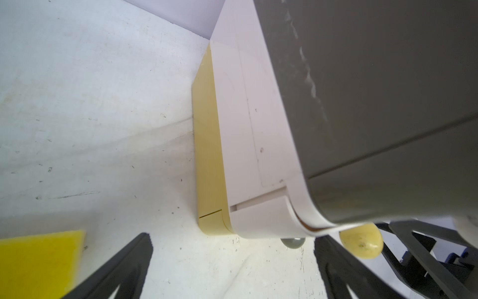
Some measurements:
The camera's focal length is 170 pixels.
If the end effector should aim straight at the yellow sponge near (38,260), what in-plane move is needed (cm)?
12.7 cm left and 2.3 cm down

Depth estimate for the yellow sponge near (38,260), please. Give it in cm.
Approx. 10.9 cm

